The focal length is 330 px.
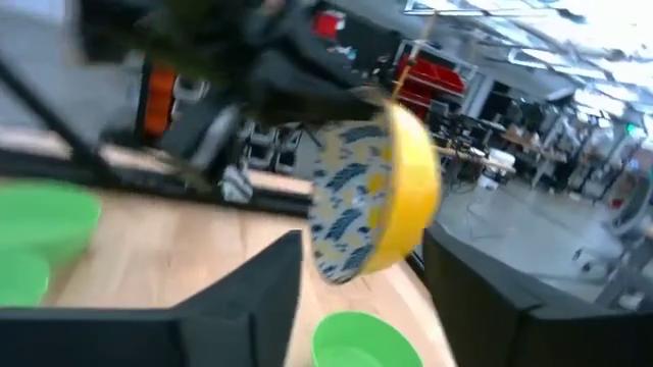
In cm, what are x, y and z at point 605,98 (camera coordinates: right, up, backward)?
(381.5, 119.7, -448.7)

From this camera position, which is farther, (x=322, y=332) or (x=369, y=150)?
(x=322, y=332)

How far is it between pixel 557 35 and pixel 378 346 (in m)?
5.66

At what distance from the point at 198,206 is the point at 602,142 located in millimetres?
5697

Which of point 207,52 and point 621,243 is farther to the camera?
point 621,243

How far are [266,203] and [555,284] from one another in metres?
3.04

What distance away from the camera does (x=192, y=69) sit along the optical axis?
0.21m

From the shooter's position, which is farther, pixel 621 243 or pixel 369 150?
pixel 621 243

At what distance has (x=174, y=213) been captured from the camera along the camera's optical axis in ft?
1.70

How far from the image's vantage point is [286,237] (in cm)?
9.9

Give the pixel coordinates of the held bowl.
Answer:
[372,199]

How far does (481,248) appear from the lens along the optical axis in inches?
116.24

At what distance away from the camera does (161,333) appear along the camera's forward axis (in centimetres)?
3.5

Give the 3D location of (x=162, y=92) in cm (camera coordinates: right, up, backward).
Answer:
(-113.7, 64.2, -226.0)

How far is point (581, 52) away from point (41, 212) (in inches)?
232.08

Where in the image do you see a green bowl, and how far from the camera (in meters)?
(356,342), 0.381 meters

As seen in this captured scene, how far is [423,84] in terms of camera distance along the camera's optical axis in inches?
182.80

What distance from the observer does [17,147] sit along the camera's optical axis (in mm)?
509

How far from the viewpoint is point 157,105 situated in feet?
7.48
